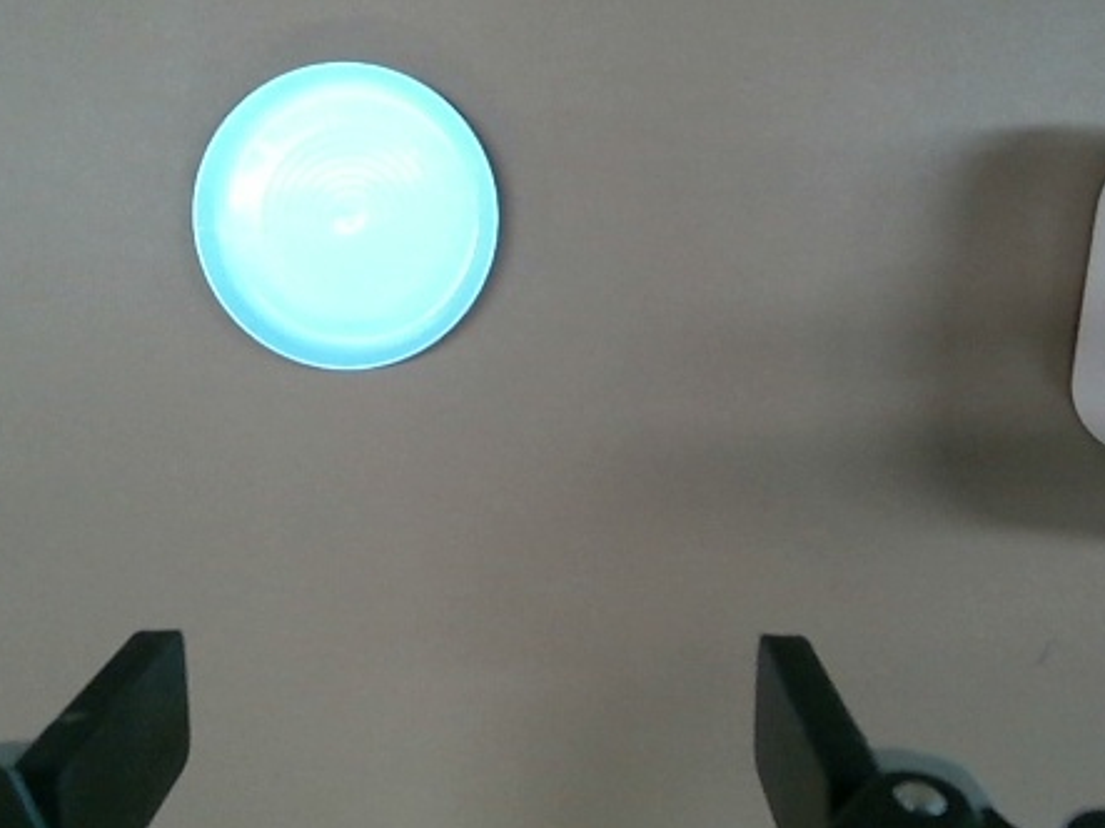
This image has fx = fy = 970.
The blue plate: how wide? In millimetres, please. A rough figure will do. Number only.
187
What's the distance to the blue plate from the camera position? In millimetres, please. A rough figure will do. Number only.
599
